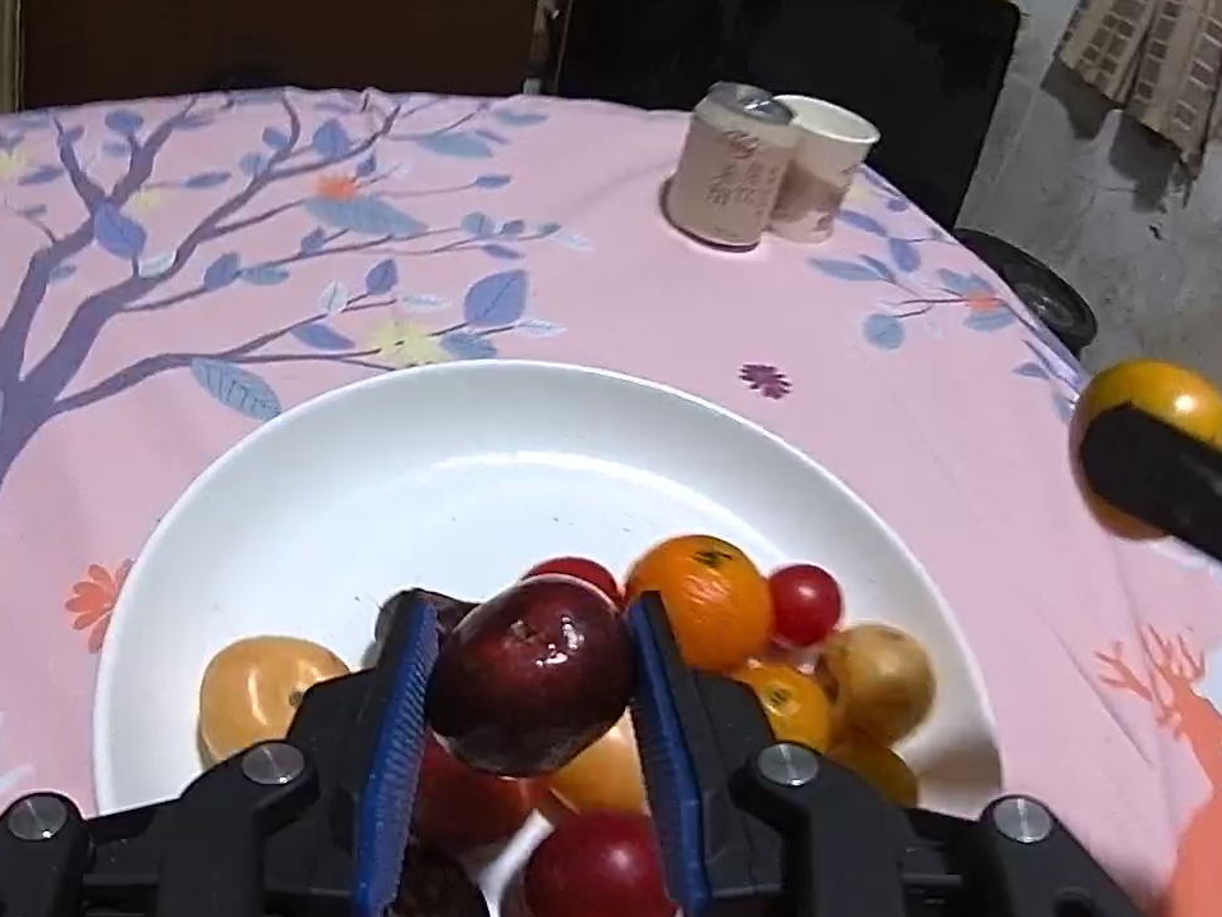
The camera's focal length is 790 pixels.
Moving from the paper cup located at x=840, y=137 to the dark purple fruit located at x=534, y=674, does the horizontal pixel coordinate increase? no
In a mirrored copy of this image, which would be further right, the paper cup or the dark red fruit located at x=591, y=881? the dark red fruit
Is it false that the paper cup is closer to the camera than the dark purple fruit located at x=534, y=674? yes
